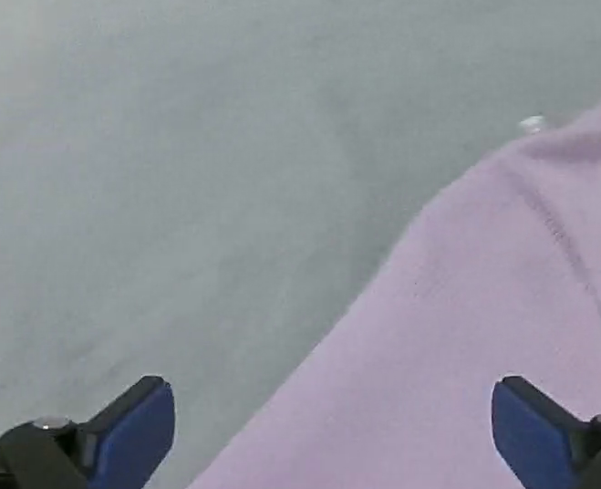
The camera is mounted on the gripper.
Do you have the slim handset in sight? No.
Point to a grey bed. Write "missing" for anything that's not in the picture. (168, 35)
